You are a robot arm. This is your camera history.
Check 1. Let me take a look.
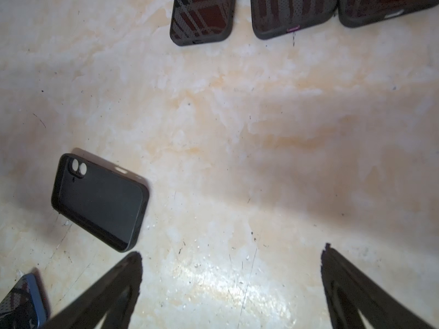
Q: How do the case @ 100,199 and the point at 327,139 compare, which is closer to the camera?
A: point at 327,139
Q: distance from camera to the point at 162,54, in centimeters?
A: 22.6
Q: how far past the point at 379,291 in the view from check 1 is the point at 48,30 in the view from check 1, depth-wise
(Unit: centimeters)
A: 26.1
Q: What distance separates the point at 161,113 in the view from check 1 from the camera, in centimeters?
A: 21.9
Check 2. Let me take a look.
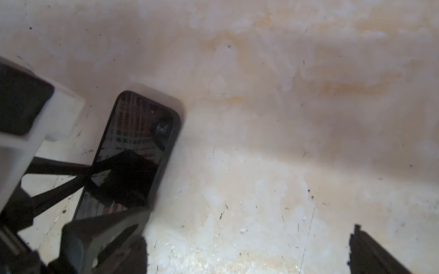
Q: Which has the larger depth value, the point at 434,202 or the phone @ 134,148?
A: phone @ 134,148
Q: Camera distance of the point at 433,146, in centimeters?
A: 15.0
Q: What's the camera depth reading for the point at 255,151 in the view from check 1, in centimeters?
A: 17.1
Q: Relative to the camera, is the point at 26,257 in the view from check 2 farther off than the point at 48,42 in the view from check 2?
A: No
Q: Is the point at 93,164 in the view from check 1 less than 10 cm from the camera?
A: No
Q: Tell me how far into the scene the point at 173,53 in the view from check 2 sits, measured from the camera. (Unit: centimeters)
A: 24.0
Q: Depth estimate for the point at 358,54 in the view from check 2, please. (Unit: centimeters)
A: 17.2
